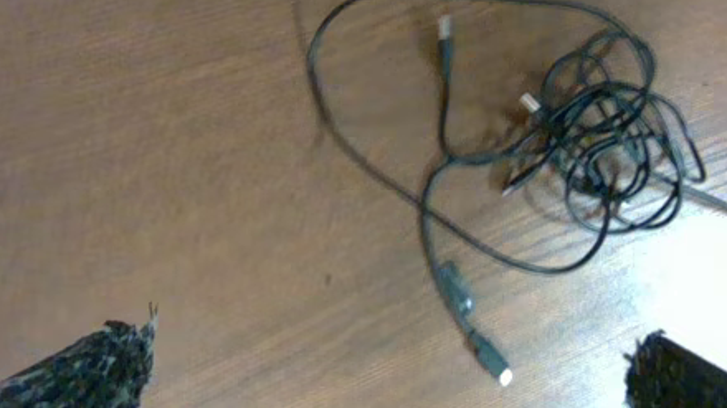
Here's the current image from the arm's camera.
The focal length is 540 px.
What is the distance between the camera and pixel (x=387, y=52)? No need to be exact.
About 13 inches.
i need the depth for pixel (x=218, y=233)
No need to be exact.
About 12 inches.
Is the separation between pixel (x=52, y=159) and the camera under 20 inches? Return a boolean.
True
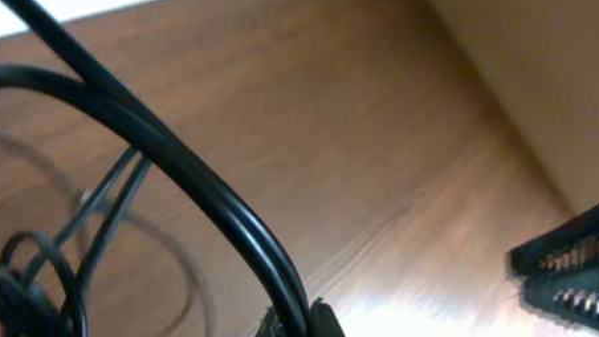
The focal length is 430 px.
What is the distance between the camera and pixel (x=207, y=250)? No need to be exact.
About 18 inches.
i need the depth for pixel (x=512, y=260)
No need to be exact.
About 11 inches.
Is the separation between pixel (x=585, y=220) and the camera under 6 inches? Return a boolean.
False
